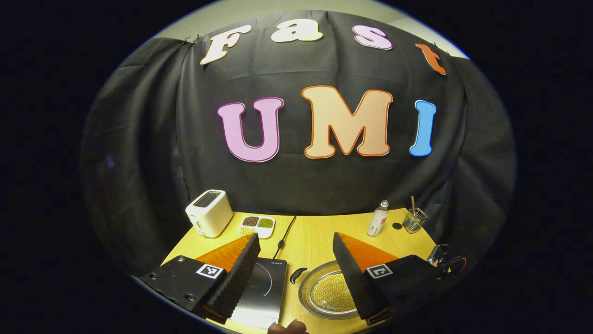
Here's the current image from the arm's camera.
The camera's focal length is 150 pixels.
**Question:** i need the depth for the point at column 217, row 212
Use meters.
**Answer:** 0.510 m

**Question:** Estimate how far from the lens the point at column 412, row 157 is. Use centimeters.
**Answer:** 50.4 cm

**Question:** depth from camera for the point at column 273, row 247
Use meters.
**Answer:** 0.483 m

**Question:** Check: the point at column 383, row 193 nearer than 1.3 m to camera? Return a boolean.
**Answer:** True

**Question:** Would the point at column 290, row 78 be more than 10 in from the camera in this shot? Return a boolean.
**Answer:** True

